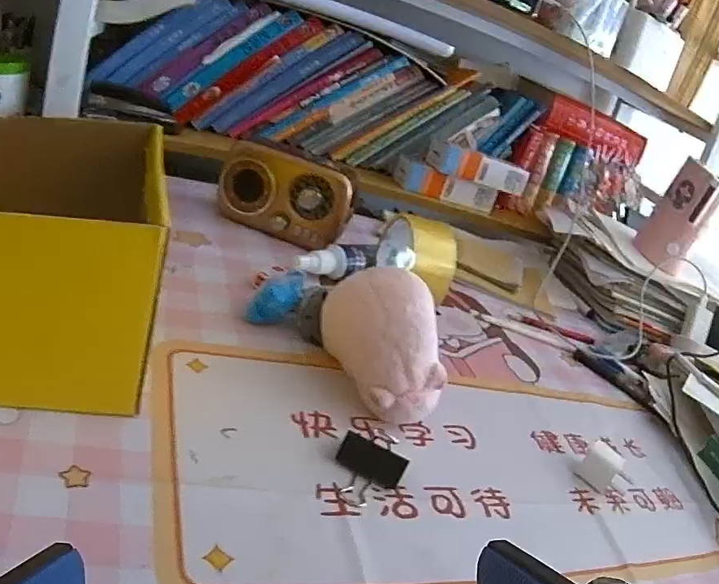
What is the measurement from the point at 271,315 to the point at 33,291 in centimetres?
21.1

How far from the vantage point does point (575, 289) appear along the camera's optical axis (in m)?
0.829

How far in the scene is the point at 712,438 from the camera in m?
0.509

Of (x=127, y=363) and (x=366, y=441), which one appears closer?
(x=127, y=363)

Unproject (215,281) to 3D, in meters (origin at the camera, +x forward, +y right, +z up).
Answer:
(0.503, -0.121, 0.010)

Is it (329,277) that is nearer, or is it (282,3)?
(329,277)

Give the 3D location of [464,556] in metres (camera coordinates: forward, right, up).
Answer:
(0.318, 0.063, -0.147)

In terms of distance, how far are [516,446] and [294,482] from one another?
0.193 metres

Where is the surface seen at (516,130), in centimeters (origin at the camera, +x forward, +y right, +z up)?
(90.3, 24.6, 25.7)

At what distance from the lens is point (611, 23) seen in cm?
75.0

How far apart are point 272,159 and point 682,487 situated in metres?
0.505

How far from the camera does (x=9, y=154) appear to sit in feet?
1.354

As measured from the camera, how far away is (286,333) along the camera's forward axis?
46.6 cm

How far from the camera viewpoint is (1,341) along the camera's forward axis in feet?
0.900

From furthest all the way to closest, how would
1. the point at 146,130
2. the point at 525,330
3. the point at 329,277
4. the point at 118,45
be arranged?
1. the point at 118,45
2. the point at 525,330
3. the point at 329,277
4. the point at 146,130

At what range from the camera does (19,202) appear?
434mm

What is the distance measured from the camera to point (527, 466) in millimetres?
421

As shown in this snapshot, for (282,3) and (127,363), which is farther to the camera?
(282,3)

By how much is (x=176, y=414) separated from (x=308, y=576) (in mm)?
129

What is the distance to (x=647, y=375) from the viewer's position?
62.5 centimetres

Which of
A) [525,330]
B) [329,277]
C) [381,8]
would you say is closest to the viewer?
[329,277]

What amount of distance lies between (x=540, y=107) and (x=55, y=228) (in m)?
0.796

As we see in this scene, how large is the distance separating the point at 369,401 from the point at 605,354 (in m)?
0.383
